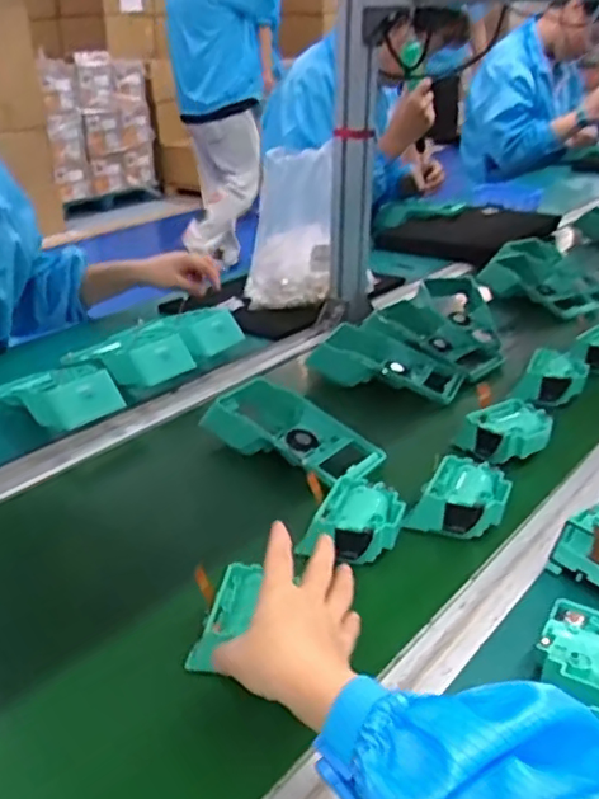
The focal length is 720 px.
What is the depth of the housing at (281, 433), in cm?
74.1
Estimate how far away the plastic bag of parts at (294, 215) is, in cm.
105.7
